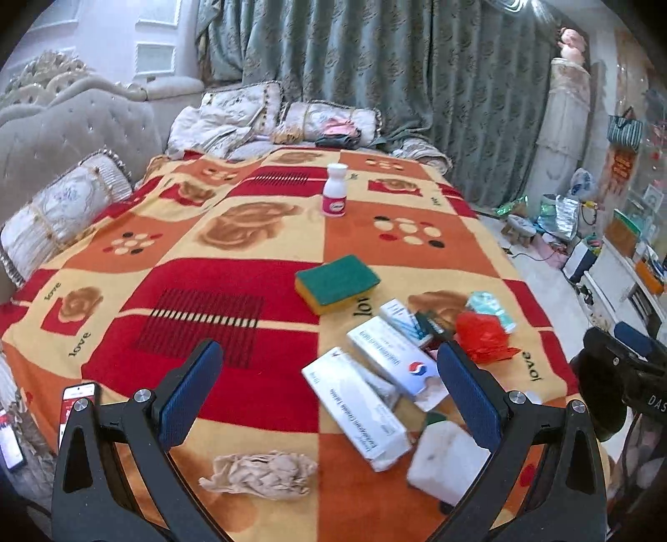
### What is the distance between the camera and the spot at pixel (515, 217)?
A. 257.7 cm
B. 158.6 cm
B. 158.6 cm

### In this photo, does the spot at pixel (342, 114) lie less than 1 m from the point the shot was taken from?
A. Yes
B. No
B. No

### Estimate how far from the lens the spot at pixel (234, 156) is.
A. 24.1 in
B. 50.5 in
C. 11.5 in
B. 50.5 in

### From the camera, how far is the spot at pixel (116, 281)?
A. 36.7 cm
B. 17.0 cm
A. 36.7 cm

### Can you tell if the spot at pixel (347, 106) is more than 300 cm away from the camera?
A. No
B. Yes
A. No

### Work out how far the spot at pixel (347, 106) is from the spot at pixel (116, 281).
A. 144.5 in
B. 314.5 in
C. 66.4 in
C. 66.4 in

